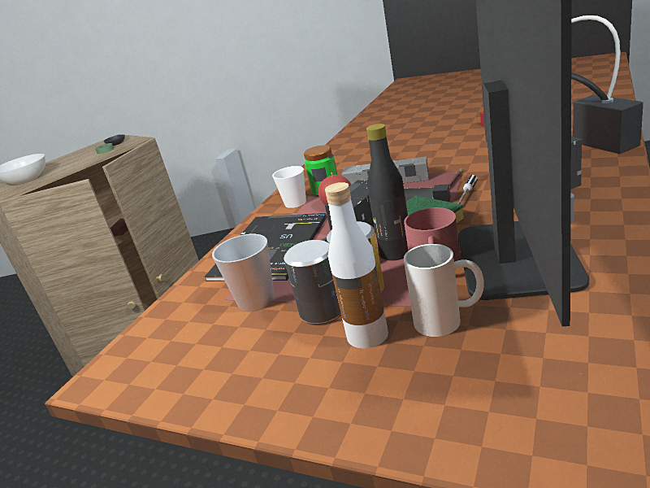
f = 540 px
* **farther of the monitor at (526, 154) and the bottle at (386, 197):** bottle
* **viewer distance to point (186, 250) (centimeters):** 229.7
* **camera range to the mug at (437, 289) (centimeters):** 71.1
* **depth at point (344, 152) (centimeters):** 152.1
